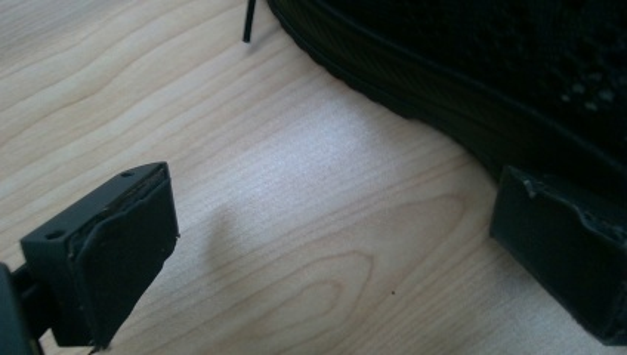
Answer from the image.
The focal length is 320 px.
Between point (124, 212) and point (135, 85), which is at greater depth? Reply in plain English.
That's point (135, 85).
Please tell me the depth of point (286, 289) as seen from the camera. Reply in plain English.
Close to 4.1 inches.
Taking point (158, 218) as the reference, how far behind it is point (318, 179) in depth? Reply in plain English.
Point (318, 179) sits 1.3 inches further back.
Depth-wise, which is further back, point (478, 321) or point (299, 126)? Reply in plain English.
The farther one is point (299, 126).
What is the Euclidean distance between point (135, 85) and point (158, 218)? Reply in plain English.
Around 3.0 inches, point to point.
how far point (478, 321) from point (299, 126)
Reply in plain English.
approx 3.4 inches
